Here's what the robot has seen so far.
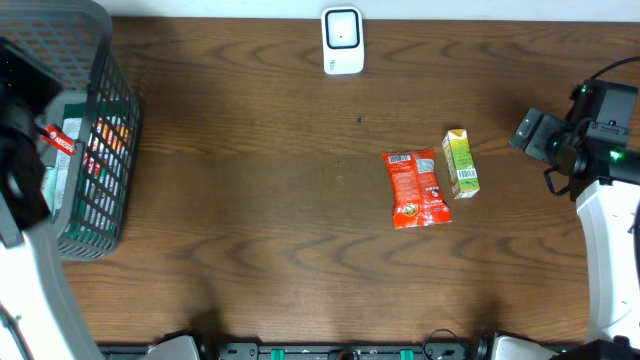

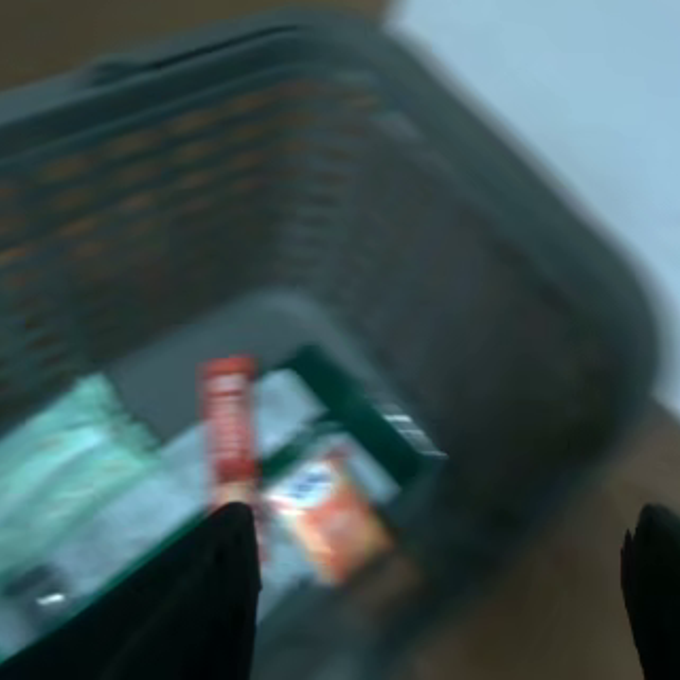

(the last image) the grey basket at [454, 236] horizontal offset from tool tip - 1 centimeter to the right
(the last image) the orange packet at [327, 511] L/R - Left
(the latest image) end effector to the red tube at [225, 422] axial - 33 centimeters
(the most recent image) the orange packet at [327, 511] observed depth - 46 centimeters
